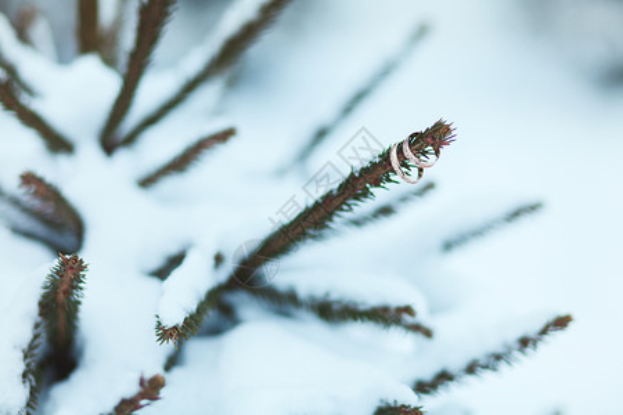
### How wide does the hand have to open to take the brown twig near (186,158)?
approximately 1 cm

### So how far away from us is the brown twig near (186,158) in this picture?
approximately 34 cm

